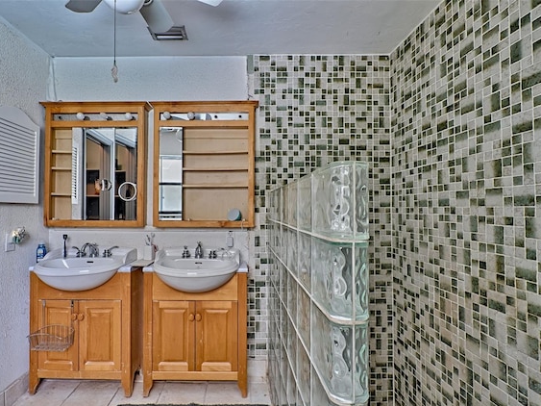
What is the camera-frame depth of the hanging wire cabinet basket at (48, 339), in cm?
207.8
